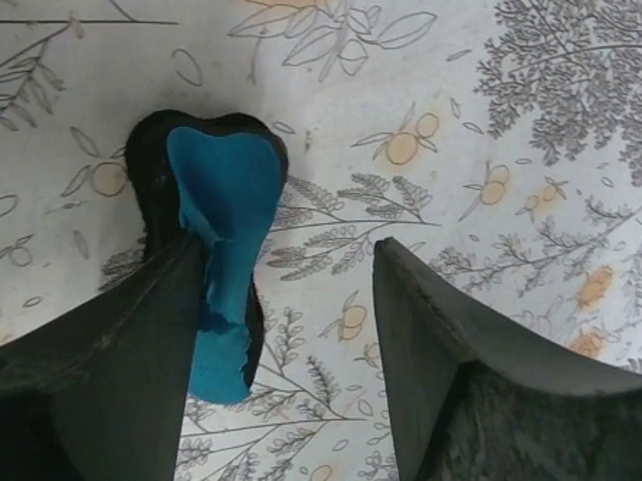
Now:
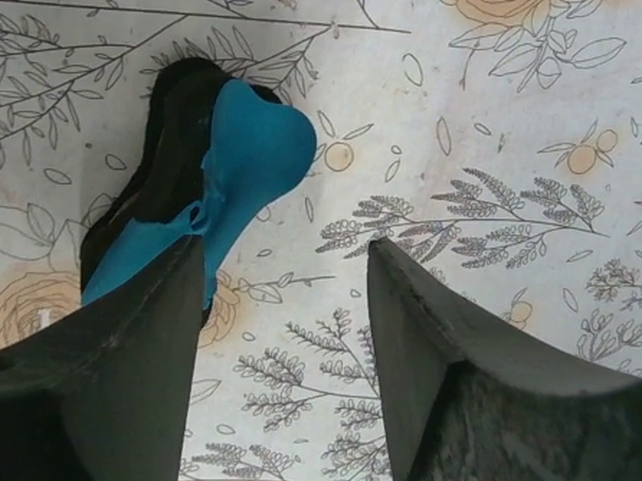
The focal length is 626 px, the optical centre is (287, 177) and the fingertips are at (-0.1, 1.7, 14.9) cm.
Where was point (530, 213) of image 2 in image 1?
[351, 213]
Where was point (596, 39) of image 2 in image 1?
[403, 15]
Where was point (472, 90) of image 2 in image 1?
[265, 84]
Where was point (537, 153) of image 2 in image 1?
[351, 147]
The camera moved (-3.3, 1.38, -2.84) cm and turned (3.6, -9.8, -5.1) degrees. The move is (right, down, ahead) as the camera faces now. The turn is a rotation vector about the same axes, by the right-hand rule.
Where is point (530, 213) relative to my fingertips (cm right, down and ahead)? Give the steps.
Match in image 1: (351, 213)
Lens distortion: small
With the camera's turn undone = (351, 213) rotated by (-3.6, 9.8, 5.1) degrees = (457, 265)
Parallax in x = 457 - 530 = -73 px
Pixels from centre = 457 - 287 = 170 px
Depth = (focal length * move right - pixels from centre * move ahead) / parallax = (626 * (-3.3) - 170 * (-2.84)) / (-73) = (-2065.8 - (-482.8)) / (-73) = -1583 / (-73) = 21.7 cm
Right of the camera = (x - centre x) * depth / focal length = (530 - 287) * 21.7 / 626 = 8.4 cm
Down from the camera = (y - centre y) * depth / focal length = (213 - 177) * 21.7 / 626 = 1.2 cm
Offset = (right, down, depth) - fingertips = (8.4, 1.2, 21.7) - (-0.1, 1.7, 14.9) = (8.5, -0.5, 6.8) cm
Is that point where the fingertips would close? no
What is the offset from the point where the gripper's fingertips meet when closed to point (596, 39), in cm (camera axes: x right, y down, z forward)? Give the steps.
Match in image 1: (403, 15)
Lens distortion: small
With the camera's turn undone = (403, 15) rotated by (-3.6, 9.8, 5.1) degrees = (529, 66)
Parallax in x = 529 - 596 = -67 px
Pixels from centre = 529 - 287 = 242 px
Depth = (focal length * move right - pixels from centre * move ahead) / parallax = (626 * (-3.3) - 242 * (-2.84)) / (-67) = (-2065.8 - (-687.28)) / (-67) = -1378.52 / (-67) = 20.6 cm
Right of the camera = (x - centre x) * depth / focal length = (596 - 287) * 20.6 / 626 = 10.2 cm
Down from the camera = (y - centre y) * depth / focal length = (39 - 177) * 20.6 / 626 = -4.5 cm
Offset = (right, down, depth) - fingertips = (10.2, -4.5, 20.6) - (-0.1, 1.7, 14.9) = (10.3, -6.2, 5.7) cm
Is that point where the fingertips would close? no
